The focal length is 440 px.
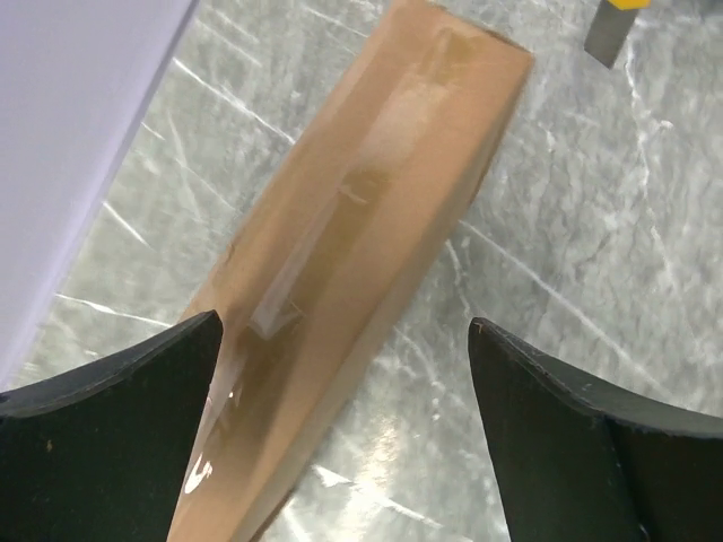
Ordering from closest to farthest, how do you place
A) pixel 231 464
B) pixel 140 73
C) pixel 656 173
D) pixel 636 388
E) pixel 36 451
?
pixel 36 451 → pixel 231 464 → pixel 636 388 → pixel 656 173 → pixel 140 73

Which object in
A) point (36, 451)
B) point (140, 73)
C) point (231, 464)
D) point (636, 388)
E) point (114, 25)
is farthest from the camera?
point (140, 73)

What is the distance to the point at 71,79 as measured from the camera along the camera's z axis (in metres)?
0.356

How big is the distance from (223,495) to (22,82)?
0.339 metres

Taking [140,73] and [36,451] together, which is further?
[140,73]

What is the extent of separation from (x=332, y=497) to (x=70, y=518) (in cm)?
27.6

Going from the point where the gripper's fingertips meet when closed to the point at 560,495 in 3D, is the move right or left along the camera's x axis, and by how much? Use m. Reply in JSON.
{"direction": "right", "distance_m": 0.043}

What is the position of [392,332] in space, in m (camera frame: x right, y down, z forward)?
(0.025, 0.045, 0.337)

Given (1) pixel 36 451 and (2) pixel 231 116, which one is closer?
(1) pixel 36 451

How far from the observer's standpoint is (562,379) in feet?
0.299

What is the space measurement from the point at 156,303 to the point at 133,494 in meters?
0.307

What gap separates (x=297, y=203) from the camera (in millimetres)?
162

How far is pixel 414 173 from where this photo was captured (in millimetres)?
161

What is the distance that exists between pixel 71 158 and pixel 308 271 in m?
0.337

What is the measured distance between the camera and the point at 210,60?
1.350 ft

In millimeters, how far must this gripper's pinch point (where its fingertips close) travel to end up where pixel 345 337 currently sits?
11

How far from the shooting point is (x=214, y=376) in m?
0.159

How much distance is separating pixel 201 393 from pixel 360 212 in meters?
0.080

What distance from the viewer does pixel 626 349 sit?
308mm

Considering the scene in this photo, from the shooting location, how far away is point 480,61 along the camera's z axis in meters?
0.164

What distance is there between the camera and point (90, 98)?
377 mm

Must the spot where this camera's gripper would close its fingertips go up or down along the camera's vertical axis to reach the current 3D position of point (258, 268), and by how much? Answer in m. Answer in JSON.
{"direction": "up", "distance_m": 0.020}

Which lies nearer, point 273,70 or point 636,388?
point 636,388

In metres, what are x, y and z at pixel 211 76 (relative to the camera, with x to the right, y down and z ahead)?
(-0.138, -0.184, 0.408)

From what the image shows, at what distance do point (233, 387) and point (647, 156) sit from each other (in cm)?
33.9

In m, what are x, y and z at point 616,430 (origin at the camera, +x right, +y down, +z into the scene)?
(0.037, 0.023, 0.064)

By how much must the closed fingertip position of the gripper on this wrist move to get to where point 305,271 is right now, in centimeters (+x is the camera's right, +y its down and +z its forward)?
(-1.4, -1.8, 1.0)
